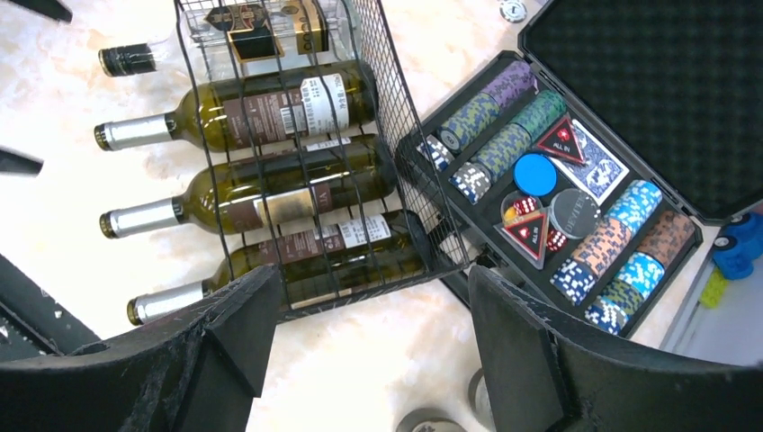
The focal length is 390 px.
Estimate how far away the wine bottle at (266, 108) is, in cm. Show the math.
Physical size ≈ 29.2 cm
Opposite edges: (94, 137), (376, 90)
Size in pixels = √((376 − 94)² + (137 − 90)²) = 286 px
Distance from the camera = focal length × physical size / size in pixels = 390 × 29.2 / 286 = 39.8 cm
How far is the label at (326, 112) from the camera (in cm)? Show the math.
Physical size ≈ 5.8 cm
Opposite edges: (320, 79), (330, 133)
Size in pixels = √((330 − 320)² + (133 − 79)²) = 55 px
Distance from the camera = focal length × physical size / size in pixels = 390 × 5.8 / 55 = 41.1 cm
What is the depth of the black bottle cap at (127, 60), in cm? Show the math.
Physical size ≈ 5.1 cm
Opposite edges: (101, 64), (152, 57)
Size in pixels = √((152 − 101)² + (64 − 57)²) = 51 px
Distance from the camera = focal length × physical size / size in pixels = 390 × 5.1 / 51 = 39.0 cm
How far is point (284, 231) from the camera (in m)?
0.440
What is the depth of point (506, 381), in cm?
10.4
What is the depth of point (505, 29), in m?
0.558
